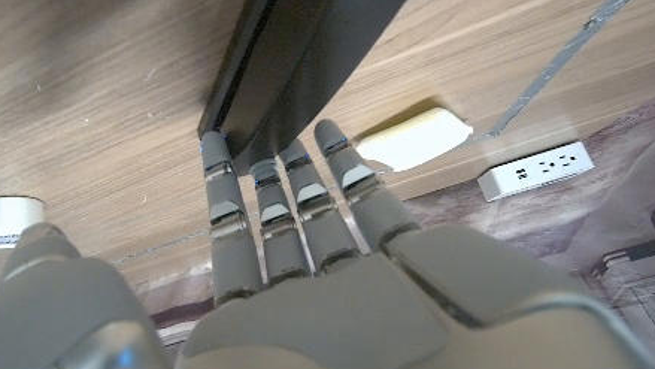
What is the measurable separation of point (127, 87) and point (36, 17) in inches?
1.39

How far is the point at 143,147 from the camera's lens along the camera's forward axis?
0.491 feet

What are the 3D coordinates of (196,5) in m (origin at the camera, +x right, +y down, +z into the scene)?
(-0.042, -0.052, 0.101)

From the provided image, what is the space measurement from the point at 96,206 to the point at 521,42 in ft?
0.81

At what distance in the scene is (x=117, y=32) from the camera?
0.10 metres

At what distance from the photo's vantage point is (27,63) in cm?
9.2

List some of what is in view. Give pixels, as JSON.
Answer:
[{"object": "stapler", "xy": [305, 18]}]

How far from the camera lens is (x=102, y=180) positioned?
160mm

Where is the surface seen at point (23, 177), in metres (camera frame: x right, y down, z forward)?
(-0.146, -0.003, 0.135)

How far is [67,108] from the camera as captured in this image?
11.2 cm

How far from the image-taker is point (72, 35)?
3.58 inches

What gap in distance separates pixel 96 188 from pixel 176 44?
0.11 meters

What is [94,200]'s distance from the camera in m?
0.18

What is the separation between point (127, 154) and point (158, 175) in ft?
0.10

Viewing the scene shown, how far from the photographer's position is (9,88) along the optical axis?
96 millimetres
